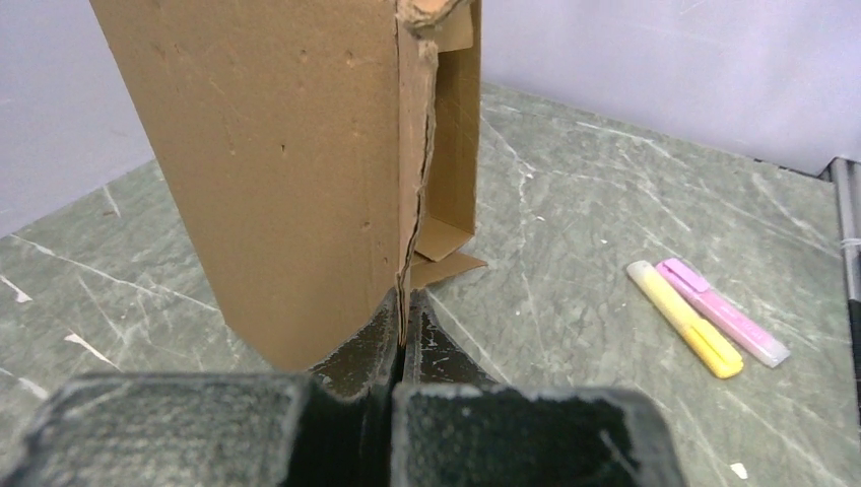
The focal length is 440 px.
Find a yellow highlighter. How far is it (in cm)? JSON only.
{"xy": [710, 345], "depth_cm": 34.1}
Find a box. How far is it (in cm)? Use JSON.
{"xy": [306, 101], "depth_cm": 15.0}
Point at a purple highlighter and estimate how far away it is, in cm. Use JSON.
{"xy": [751, 337], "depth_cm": 34.9}
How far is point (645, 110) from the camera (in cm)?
64.2
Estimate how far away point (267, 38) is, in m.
0.143
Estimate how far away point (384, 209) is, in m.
0.150
